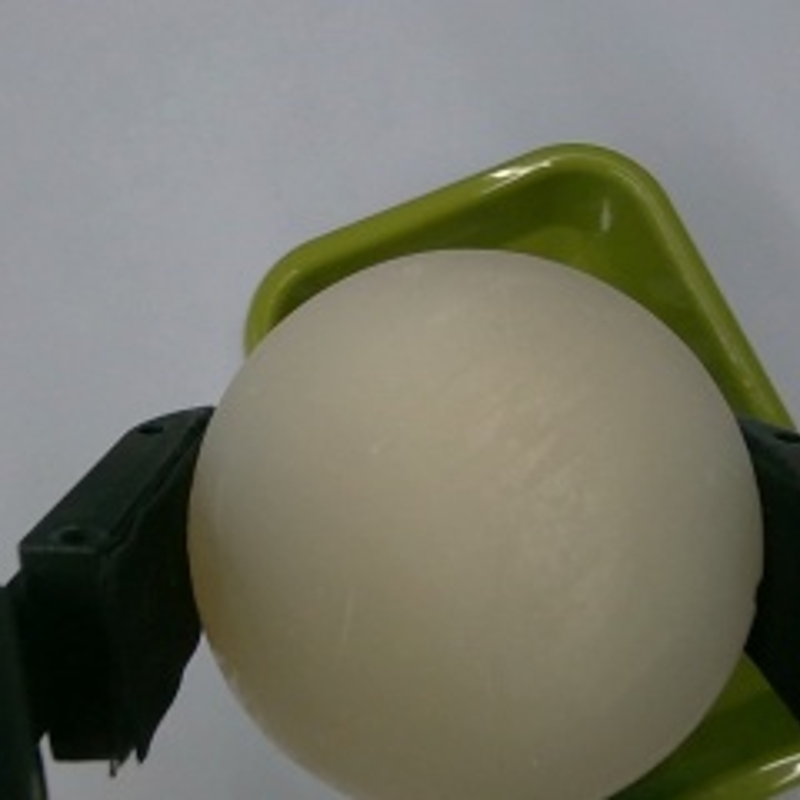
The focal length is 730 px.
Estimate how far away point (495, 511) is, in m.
0.07
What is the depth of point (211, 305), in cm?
18.9
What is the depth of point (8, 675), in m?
0.06
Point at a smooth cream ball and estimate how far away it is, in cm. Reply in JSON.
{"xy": [478, 501], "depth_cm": 6.8}
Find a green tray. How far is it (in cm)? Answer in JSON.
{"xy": [571, 208], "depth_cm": 16.1}
